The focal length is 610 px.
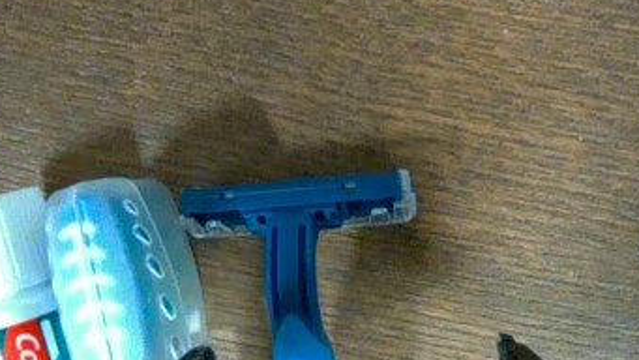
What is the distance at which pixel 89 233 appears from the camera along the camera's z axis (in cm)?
10.6

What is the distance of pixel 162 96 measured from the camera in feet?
0.419

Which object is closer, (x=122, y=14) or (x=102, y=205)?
(x=102, y=205)

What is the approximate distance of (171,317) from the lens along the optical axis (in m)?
0.109

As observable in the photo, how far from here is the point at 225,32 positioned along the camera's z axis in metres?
0.125

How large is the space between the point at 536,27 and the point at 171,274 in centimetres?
8.2

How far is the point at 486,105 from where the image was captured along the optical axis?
0.116 m

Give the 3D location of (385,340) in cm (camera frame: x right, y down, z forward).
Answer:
(1.3, 3.2, 12.3)

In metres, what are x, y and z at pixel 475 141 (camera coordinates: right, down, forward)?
(0.030, -0.008, 0.117)

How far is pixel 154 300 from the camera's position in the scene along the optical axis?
4.21 inches

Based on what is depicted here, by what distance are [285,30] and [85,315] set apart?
6.4cm

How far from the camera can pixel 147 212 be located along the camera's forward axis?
0.361 ft

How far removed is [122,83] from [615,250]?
4.14 inches

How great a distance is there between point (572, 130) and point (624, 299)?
0.034 m

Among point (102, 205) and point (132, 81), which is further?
point (132, 81)

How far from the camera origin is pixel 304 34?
12.2 centimetres

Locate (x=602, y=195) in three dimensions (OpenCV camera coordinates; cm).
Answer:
(5.4, 0.3, 11.3)

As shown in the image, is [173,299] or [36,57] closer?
[173,299]

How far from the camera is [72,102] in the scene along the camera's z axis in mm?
132

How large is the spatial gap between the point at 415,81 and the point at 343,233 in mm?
33
